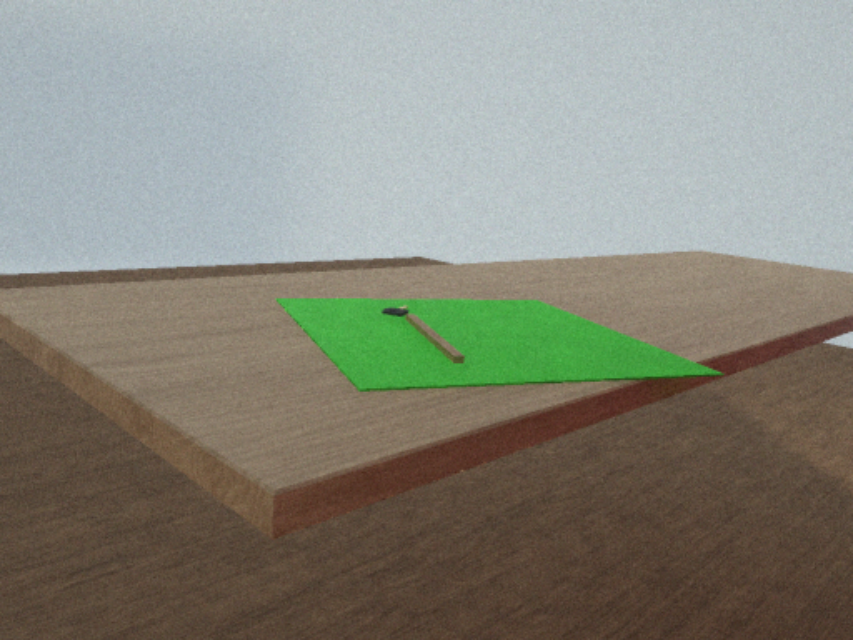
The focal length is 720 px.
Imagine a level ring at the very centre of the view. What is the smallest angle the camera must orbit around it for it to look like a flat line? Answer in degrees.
12
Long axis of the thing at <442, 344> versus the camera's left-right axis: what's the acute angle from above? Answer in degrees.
74
